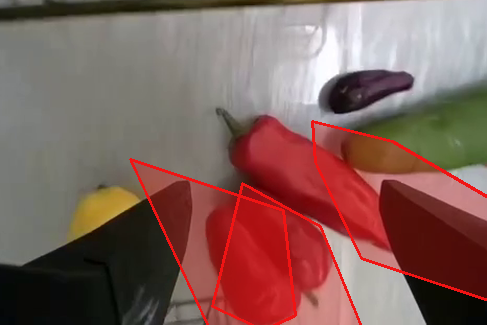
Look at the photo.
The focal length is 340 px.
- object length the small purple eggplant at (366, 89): 2.0 inches
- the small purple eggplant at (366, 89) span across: 0.8 inches
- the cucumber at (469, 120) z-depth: 7.8 inches
